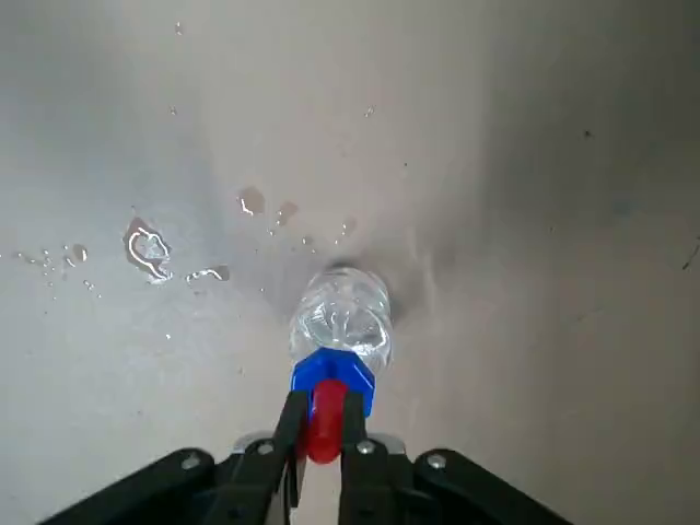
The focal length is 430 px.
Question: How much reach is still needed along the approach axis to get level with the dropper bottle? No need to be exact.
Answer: 6 cm.

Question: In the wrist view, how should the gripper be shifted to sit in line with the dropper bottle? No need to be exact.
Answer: Right 0 cm and up 2 cm.

